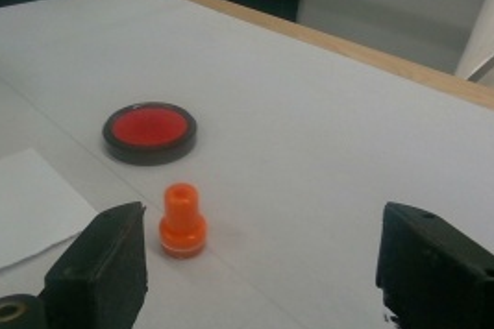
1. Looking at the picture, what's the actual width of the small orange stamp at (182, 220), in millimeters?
24 millimeters
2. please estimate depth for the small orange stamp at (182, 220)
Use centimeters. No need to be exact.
21 centimeters
